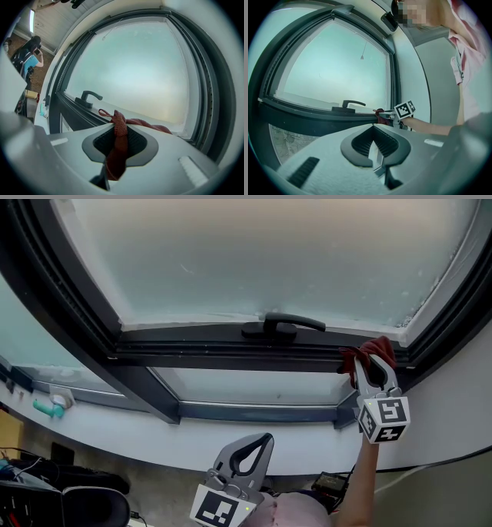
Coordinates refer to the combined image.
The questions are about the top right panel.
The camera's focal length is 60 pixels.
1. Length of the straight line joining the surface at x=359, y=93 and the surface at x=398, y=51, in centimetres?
The 3D distance between the surface at x=359, y=93 and the surface at x=398, y=51 comes to 88.3 centimeters.
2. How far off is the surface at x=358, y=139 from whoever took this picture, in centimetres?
The estimated depth of the surface at x=358, y=139 from the camera is 6.7 centimeters.
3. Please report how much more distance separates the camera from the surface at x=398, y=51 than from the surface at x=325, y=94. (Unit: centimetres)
The depth gap between the surface at x=325, y=94 and the farther surface at x=398, y=51 is 45.5 centimeters.
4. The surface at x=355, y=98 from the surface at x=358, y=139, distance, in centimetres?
Between the surface at x=355, y=98 and the surface at x=358, y=139, the distance is 29.7 centimeters.
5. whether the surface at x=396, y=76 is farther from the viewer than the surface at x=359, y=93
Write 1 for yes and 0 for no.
1
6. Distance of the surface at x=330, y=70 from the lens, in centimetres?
The depth of the surface at x=330, y=70 is 27.1 centimeters.
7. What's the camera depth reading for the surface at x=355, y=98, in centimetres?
As far as I can tell, the surface at x=355, y=98 is 34.8 centimeters from the camera.
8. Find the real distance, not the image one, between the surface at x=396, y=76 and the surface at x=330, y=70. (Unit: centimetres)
The estimated distance from the surface at x=330, y=70 to the surface at x=396, y=76 is 60.5 centimeters.
